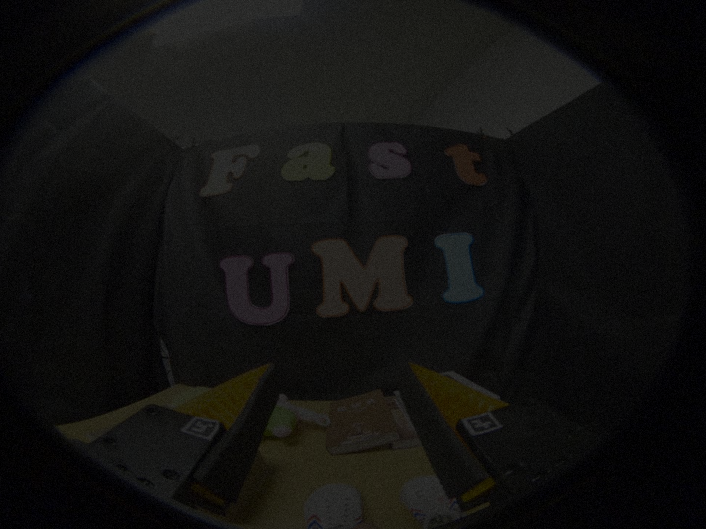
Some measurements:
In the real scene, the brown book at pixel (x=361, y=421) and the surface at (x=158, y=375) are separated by 92.3 cm, point to point.
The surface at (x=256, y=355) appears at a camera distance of 83.5 cm.
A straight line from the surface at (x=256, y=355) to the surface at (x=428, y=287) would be 74.6 cm long.
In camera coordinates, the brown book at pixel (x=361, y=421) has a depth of 46.9 cm.
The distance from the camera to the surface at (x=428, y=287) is 90.8 cm.
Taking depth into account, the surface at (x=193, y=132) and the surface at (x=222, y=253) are 100.5 cm apart.
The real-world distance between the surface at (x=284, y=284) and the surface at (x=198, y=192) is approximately 74.4 cm.
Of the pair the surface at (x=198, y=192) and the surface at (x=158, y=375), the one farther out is the surface at (x=198, y=192).
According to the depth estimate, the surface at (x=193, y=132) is 103.3 cm from the camera.
